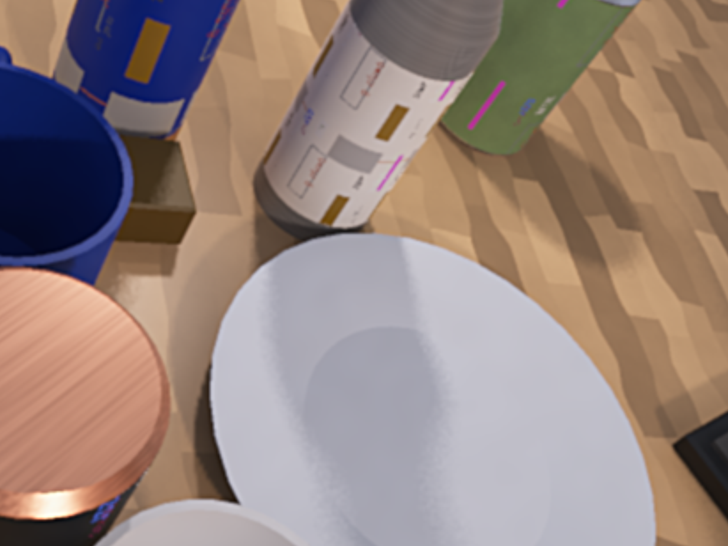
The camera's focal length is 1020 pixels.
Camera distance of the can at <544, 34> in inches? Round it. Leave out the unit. 21
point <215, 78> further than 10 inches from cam Yes
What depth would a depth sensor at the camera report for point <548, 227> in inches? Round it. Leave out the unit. 23
